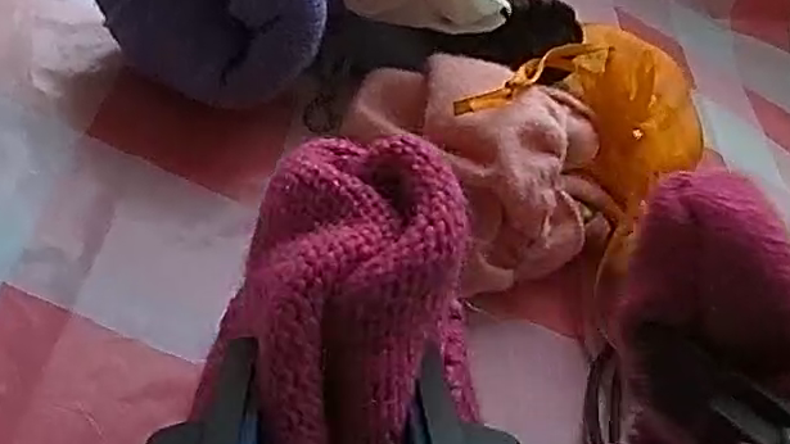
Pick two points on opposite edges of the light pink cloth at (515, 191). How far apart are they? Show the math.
True size ~ 7.1 cm
Edge pixels: (426, 71), (568, 261)
Apparent size = sqrt((568 - 426)**2 + (261 - 71)**2) = 237 px
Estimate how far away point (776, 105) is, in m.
0.469
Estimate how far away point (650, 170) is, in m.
0.247
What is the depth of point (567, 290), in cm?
24.9
